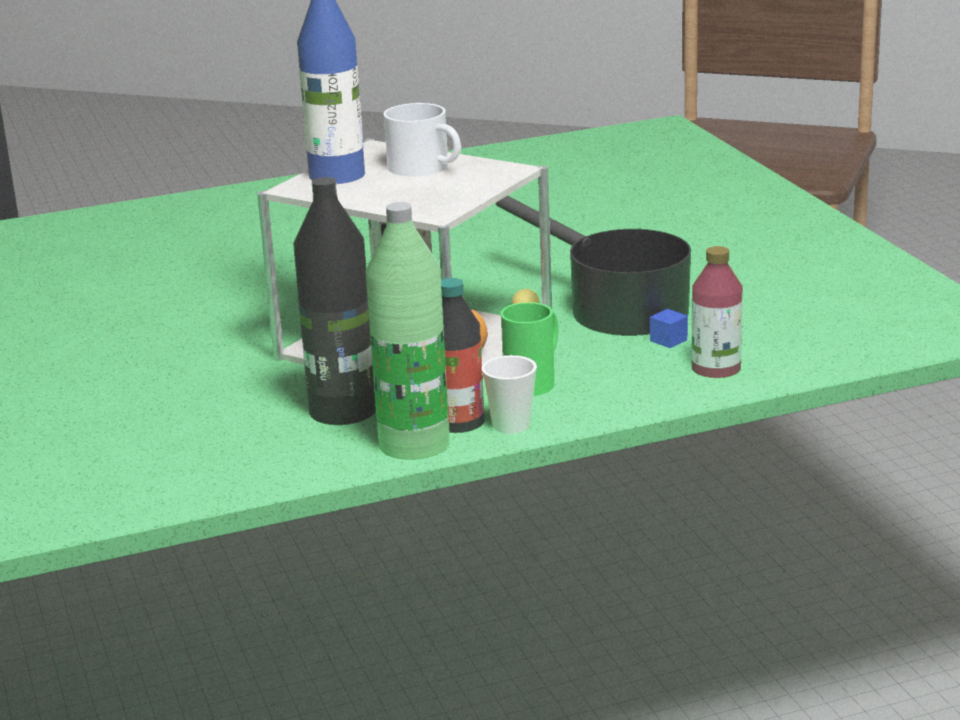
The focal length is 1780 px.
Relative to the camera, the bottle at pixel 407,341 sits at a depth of 2.10 metres.
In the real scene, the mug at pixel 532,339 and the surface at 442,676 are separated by 0.79 metres, point to point.
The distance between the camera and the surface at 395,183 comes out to 2.36 metres.
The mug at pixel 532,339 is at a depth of 2.28 metres.
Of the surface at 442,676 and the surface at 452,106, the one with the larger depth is the surface at 452,106.
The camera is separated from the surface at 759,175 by 3.04 metres.
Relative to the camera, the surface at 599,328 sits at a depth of 2.48 metres.
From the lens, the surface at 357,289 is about 2.19 metres away.
